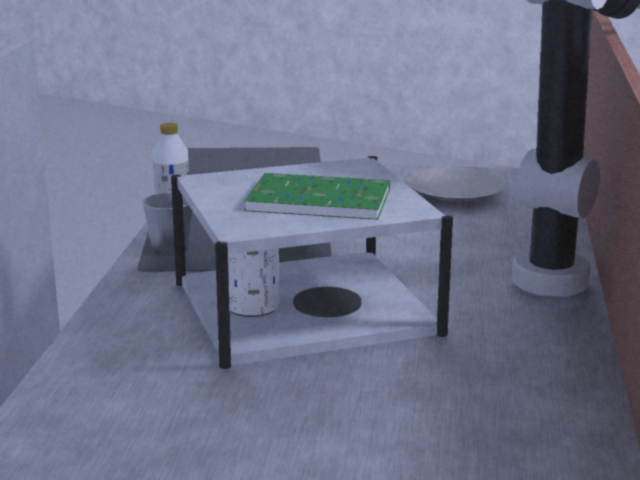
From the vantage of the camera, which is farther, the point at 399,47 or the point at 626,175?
the point at 399,47

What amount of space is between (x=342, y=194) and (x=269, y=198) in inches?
3.84

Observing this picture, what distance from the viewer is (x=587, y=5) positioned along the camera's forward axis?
1497 mm

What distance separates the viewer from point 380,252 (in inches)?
71.48

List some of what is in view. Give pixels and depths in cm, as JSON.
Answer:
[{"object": "can", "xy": [254, 282], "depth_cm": 153.2}, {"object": "book", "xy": [318, 196], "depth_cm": 151.1}]

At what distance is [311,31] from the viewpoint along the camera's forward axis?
14.573ft

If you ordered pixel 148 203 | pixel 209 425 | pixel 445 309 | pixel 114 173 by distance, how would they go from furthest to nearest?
pixel 114 173
pixel 148 203
pixel 445 309
pixel 209 425

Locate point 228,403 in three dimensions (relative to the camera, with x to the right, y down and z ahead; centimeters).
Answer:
(-10.9, 19.5, 136.6)

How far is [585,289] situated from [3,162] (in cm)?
111.4

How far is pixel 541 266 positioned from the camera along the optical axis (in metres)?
1.666

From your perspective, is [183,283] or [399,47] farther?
[399,47]

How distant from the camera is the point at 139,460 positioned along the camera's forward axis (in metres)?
1.250

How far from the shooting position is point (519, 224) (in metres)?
1.934

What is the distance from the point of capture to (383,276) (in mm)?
1687

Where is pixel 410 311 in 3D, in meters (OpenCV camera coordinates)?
(0.124, 0.098, 1.573)

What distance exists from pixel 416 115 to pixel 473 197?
237.0 cm

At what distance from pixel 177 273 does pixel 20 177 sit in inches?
27.17

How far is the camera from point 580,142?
62.84 inches
